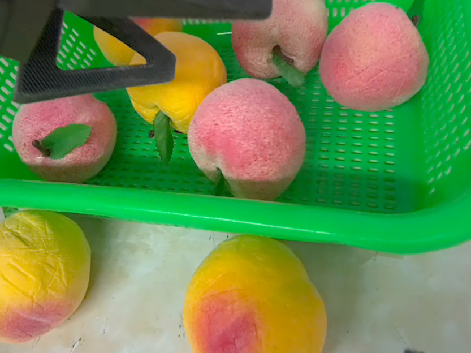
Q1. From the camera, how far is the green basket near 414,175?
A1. Seen from the camera, the green basket near 414,175 lies at a depth of 26.9 cm.

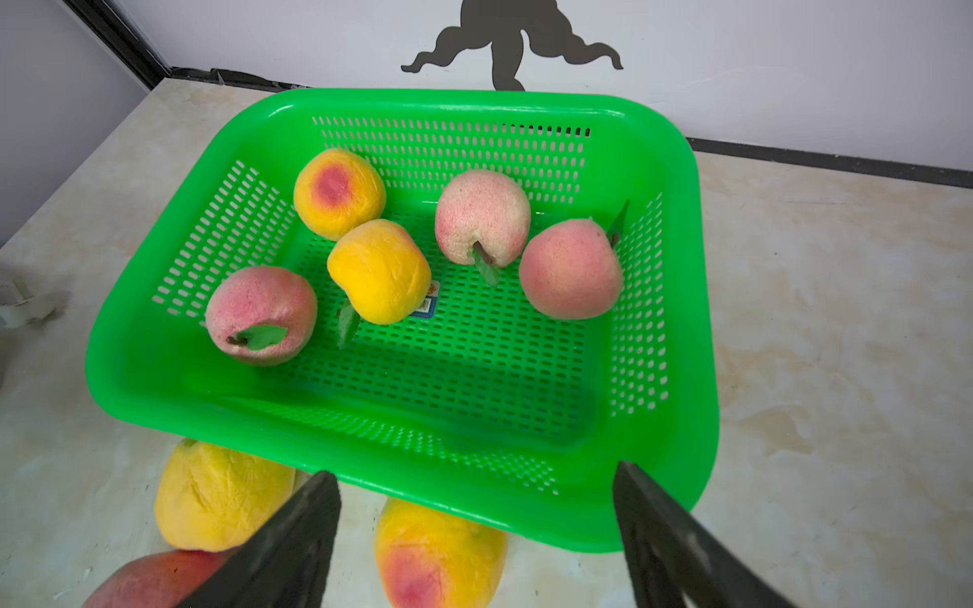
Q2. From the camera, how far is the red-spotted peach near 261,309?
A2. Seen from the camera, the red-spotted peach near 261,309 lies at a depth of 25.0 cm.

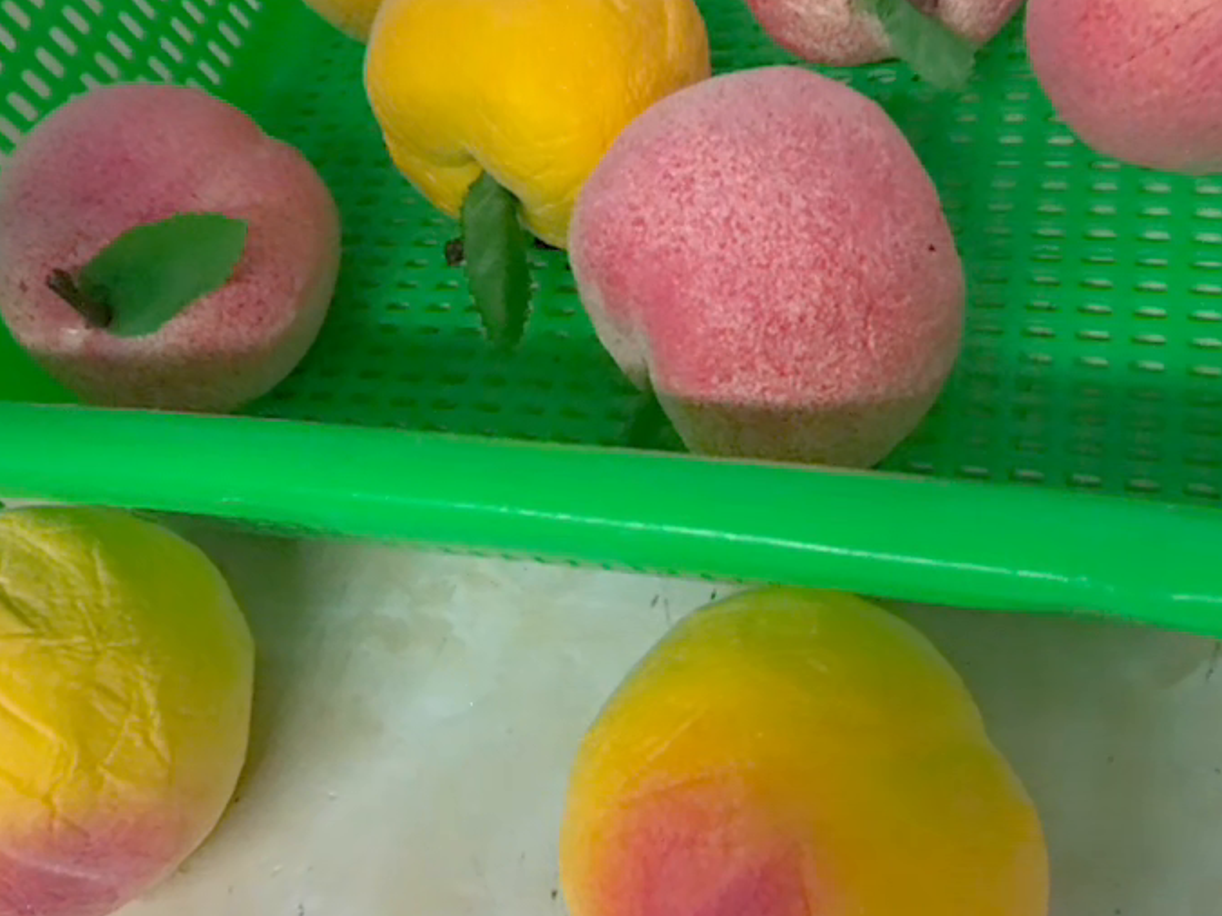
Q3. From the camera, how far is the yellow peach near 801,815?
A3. Seen from the camera, the yellow peach near 801,815 lies at a depth of 17.1 cm.

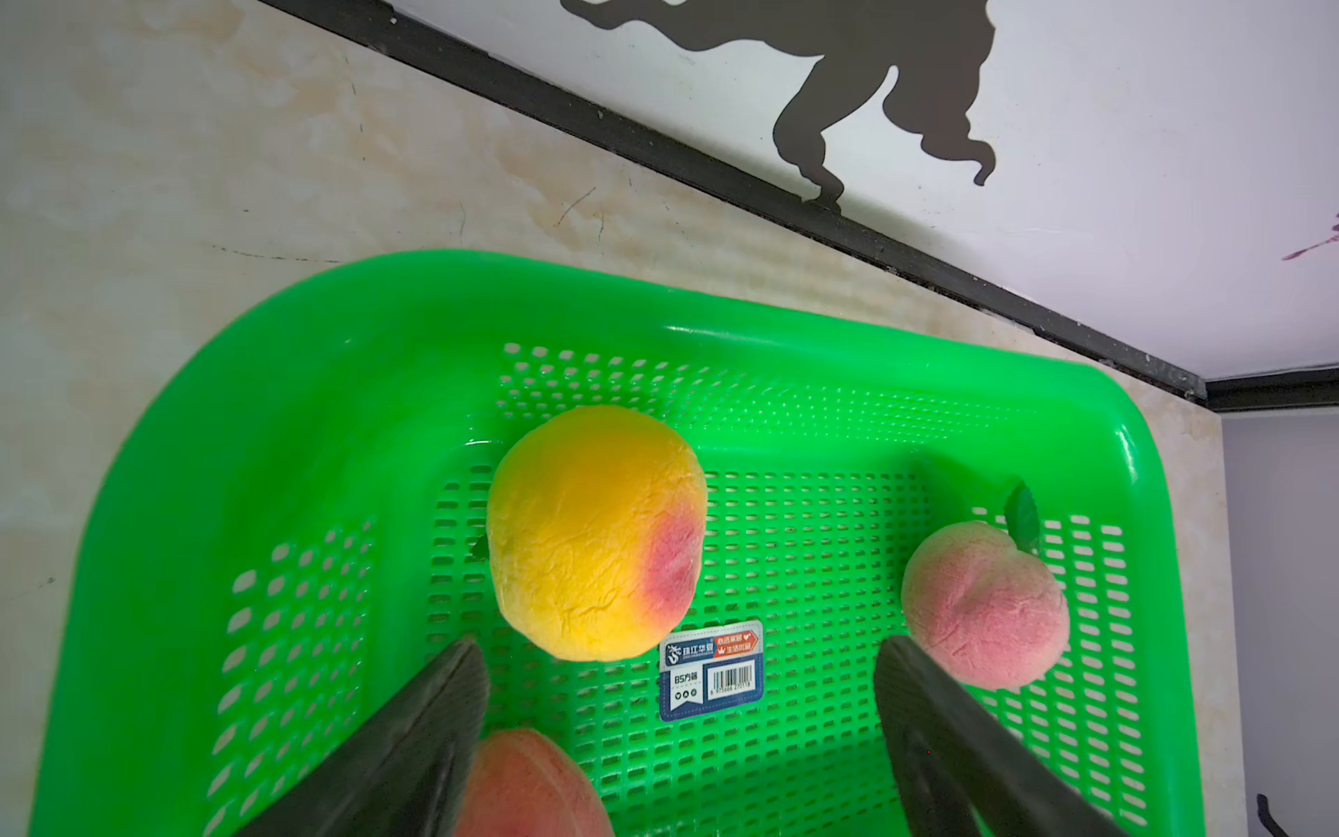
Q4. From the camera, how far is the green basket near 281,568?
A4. Seen from the camera, the green basket near 281,568 lies at a depth of 10.8 cm.

